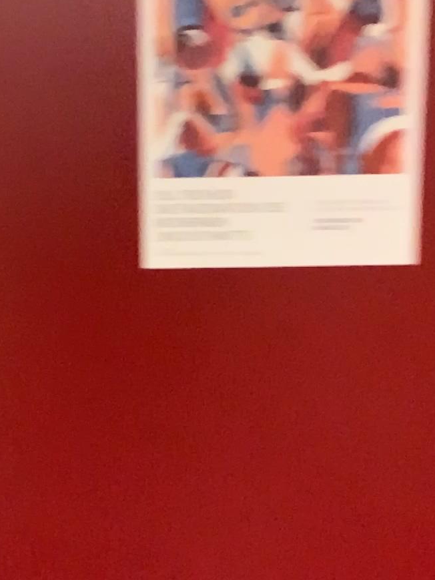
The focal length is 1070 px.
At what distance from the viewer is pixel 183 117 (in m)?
1.15

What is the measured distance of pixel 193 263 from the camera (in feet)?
3.81

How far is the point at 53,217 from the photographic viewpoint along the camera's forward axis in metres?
1.15

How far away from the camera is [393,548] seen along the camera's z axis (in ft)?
4.15

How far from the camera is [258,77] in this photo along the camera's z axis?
1.13 m

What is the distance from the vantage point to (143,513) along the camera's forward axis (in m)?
1.23

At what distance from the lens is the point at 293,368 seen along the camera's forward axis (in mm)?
1199

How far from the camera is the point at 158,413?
1204mm

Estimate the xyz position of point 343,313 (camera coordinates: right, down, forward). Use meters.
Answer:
(0.14, 0.03, 1.20)

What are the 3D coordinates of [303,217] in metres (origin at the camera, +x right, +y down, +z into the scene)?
(0.09, -0.08, 1.17)

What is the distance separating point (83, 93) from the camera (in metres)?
1.13

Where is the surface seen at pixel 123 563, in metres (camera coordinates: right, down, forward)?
(-0.11, 0.32, 1.24)
